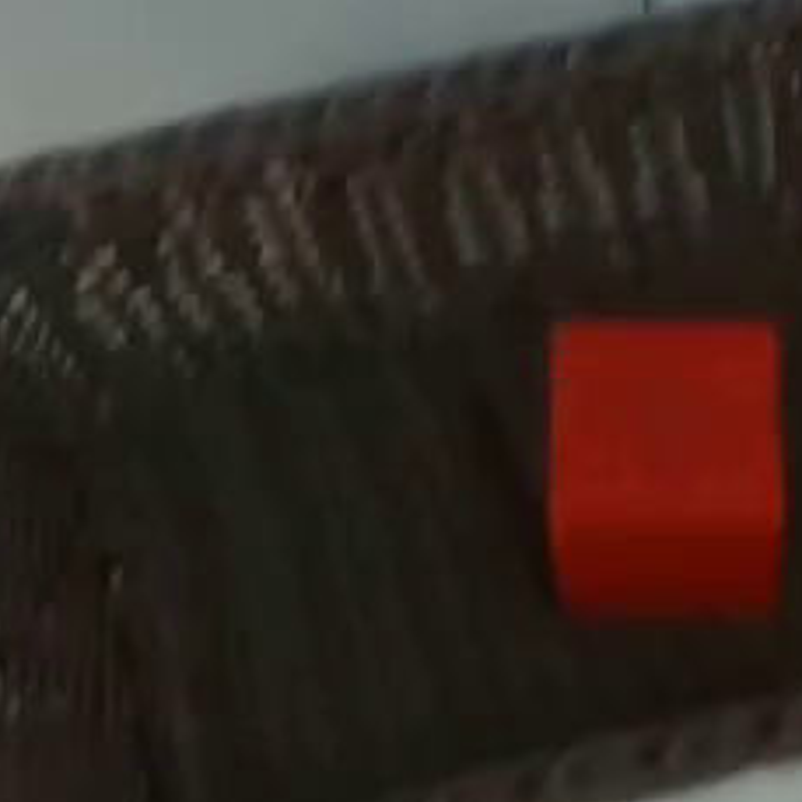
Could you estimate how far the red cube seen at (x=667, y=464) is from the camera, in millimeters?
About 452 mm.
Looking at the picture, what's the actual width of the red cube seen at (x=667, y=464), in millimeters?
About 50 mm.
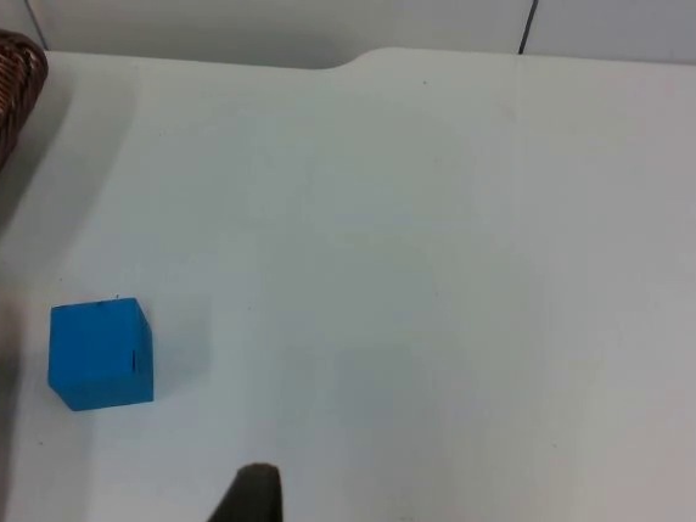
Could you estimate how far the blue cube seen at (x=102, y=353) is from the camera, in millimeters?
About 431 mm.
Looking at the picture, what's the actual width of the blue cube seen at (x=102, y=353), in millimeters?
About 67 mm.
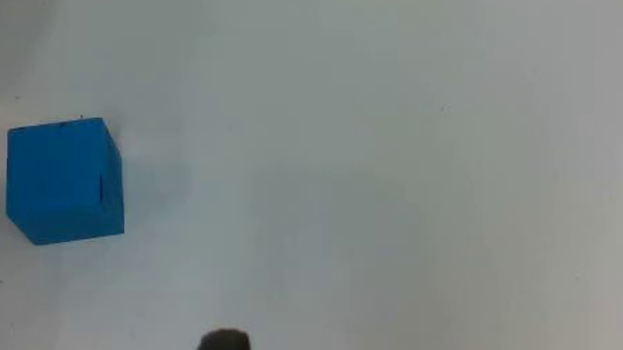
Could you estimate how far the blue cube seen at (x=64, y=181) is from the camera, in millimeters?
About 423 mm.
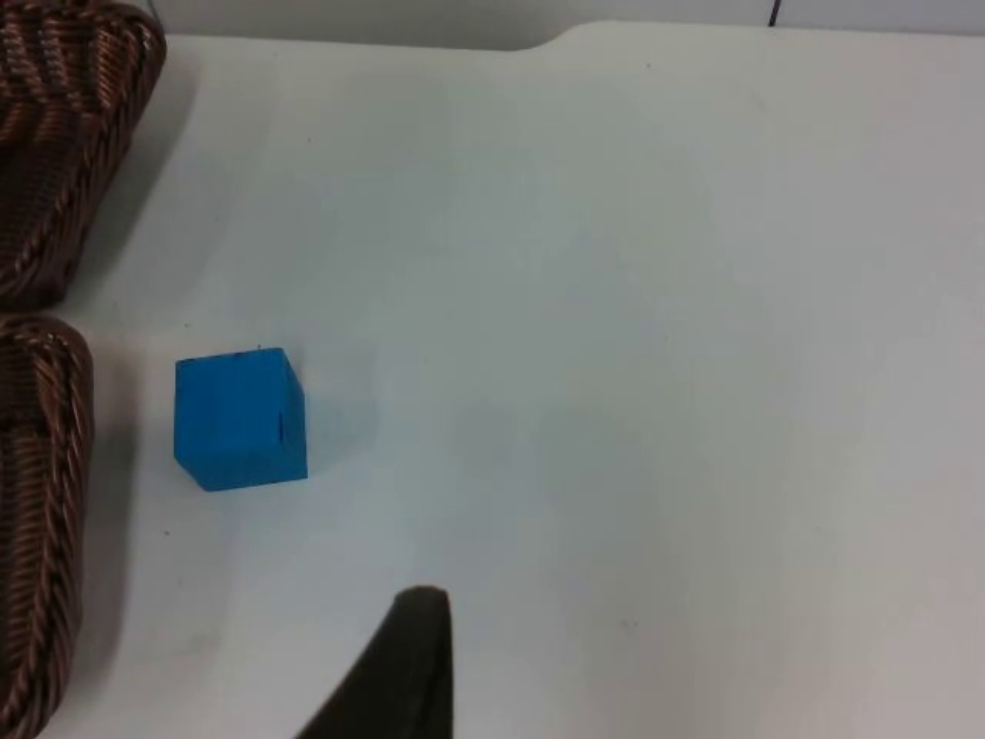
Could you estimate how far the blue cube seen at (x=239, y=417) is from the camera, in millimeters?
About 423 mm.
